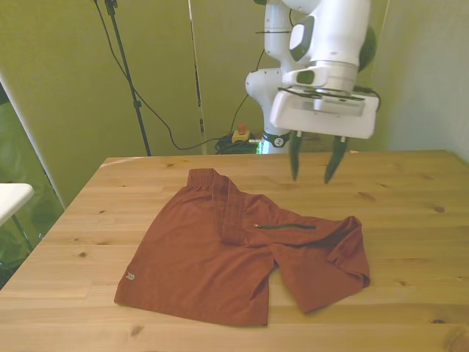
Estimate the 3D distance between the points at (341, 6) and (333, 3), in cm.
1.5
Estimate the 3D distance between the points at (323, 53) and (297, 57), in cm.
8.9
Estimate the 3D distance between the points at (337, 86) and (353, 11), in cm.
11.7
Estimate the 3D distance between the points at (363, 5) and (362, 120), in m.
0.19
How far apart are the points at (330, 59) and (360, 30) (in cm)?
6.8
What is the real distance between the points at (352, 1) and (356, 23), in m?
0.03
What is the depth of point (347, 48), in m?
0.48
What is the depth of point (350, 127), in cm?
54.3
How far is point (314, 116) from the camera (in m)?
0.53
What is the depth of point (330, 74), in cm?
49.1
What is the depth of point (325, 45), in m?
0.49
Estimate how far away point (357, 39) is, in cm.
48.2
